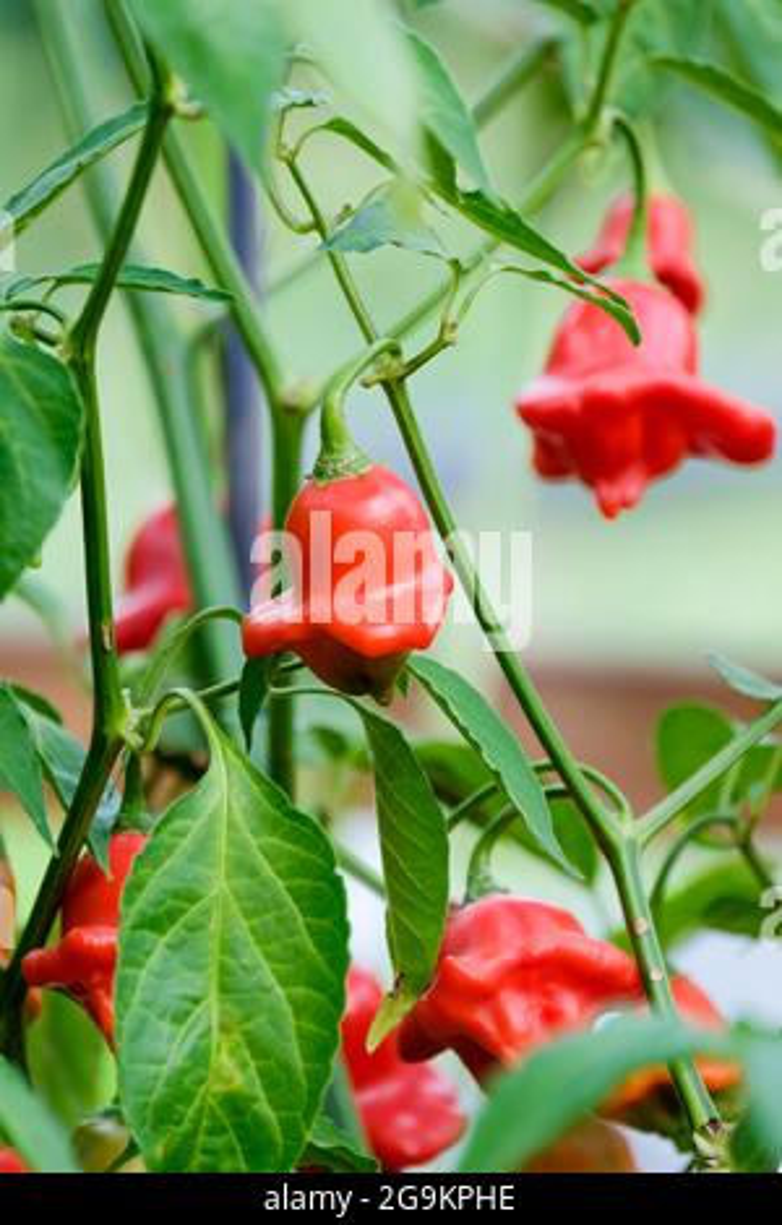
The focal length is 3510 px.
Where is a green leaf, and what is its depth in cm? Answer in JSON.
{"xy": [228, 976], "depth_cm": 79.6}
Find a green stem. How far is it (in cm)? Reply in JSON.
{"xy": [543, 731], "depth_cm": 84.7}
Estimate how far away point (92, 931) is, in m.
0.85
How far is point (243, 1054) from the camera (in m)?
0.79
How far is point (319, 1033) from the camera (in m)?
0.79
